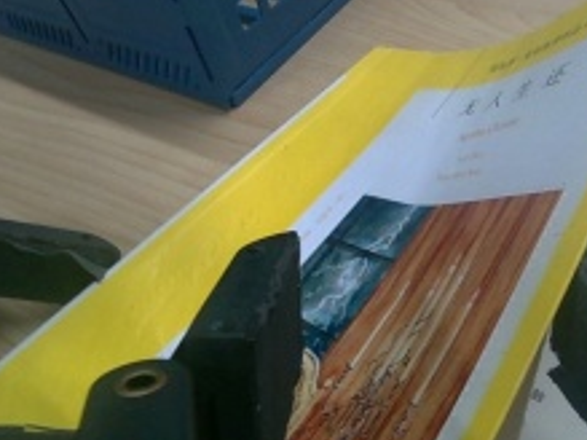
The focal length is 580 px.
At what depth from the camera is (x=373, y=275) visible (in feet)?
0.498

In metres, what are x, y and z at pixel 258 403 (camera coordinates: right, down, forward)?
(-0.004, 0.023, 0.072)

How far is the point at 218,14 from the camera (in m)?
0.232

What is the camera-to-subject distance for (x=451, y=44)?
0.246 meters

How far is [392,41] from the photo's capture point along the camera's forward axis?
257mm

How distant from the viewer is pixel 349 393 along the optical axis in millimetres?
127

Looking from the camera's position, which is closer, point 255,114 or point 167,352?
point 167,352

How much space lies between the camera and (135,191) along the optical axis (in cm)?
23.8

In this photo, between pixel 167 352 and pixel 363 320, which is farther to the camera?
pixel 167 352

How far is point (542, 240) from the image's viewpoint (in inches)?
3.41

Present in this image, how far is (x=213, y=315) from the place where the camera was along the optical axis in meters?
0.076

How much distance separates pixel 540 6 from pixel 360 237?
0.156 meters

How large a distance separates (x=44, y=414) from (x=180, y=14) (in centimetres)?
14.2

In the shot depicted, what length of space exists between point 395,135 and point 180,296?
0.286 ft

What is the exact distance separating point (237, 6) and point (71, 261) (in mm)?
132

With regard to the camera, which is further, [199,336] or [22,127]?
[22,127]

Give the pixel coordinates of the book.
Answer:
[424,261]

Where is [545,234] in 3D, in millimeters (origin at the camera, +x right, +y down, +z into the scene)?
(39, 2, 87)
